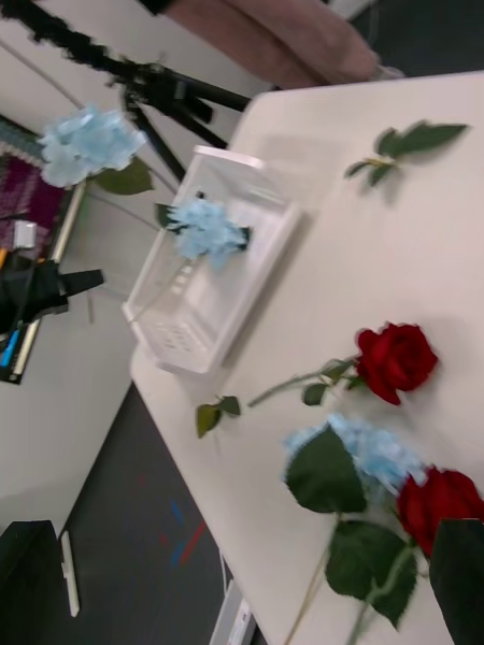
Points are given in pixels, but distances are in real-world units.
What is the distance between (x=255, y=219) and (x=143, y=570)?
80.49 inches

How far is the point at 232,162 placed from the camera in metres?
0.700

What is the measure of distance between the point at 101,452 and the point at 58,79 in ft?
7.457

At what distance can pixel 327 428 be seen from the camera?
43.7cm

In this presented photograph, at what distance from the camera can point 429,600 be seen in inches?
15.24

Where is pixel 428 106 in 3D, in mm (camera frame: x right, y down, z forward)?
(245, -284, 555)

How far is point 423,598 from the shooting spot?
0.392 m

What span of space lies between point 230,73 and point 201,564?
2.476 m

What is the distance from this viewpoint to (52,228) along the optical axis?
2043 millimetres

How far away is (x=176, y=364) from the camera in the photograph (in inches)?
27.84

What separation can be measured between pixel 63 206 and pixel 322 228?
175.9cm

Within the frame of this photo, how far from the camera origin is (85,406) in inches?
107.78

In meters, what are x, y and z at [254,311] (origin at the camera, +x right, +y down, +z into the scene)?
(0.021, -0.019, 0.727)

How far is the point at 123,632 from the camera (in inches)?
83.15

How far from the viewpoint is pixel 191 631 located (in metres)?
1.722

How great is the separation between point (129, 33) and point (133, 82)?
1338 mm

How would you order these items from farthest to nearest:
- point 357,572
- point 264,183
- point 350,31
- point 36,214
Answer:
point 36,214
point 350,31
point 264,183
point 357,572

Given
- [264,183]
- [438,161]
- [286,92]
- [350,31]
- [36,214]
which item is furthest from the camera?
[36,214]

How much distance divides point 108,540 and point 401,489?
259.2 cm

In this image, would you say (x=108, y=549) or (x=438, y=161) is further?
(x=108, y=549)

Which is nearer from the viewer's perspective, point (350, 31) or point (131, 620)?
point (350, 31)

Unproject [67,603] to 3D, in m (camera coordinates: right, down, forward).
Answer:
(-1.136, 1.831, 2.693)

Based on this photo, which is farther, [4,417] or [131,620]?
[4,417]
